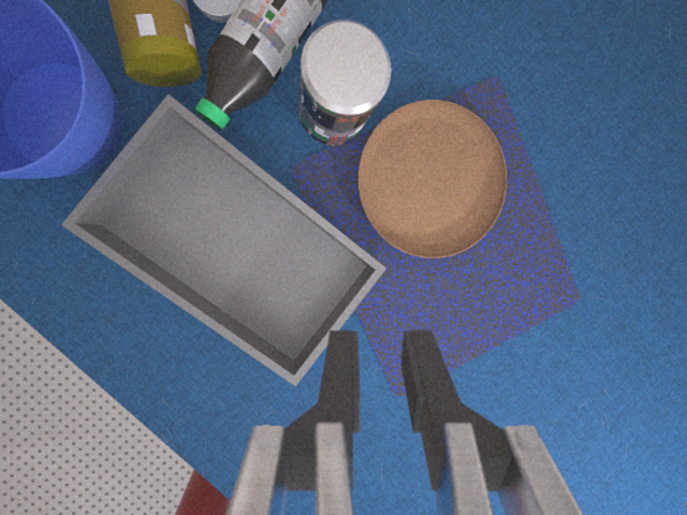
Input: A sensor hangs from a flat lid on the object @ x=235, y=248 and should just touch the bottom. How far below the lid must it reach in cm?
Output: 4.3
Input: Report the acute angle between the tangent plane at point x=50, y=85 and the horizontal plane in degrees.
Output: 0
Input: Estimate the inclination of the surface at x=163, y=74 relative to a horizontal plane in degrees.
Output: 90
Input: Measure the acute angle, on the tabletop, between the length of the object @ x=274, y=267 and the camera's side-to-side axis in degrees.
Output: 38
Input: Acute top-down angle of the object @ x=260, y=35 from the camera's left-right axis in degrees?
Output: 57
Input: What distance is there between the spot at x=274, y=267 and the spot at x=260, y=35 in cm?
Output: 22.2
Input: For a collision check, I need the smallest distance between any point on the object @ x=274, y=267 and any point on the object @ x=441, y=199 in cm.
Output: 2.7
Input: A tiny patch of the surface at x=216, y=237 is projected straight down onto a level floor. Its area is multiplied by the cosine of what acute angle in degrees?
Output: 0
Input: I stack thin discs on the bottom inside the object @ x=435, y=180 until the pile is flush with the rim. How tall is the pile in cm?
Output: 1.5
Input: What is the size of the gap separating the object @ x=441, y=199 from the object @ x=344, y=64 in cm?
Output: 1.2
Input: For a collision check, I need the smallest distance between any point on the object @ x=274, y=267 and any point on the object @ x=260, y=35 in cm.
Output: 0.5
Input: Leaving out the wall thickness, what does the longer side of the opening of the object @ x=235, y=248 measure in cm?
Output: 24.5
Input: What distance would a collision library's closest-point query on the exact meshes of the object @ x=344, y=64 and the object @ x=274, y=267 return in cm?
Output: 6.5
